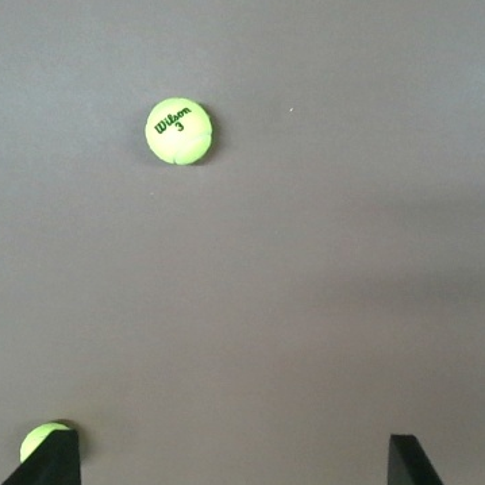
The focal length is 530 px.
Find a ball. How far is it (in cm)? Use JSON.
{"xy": [177, 123], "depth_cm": 52.5}
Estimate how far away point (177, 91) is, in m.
0.576
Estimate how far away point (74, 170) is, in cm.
59.7
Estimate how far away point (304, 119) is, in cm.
58.2
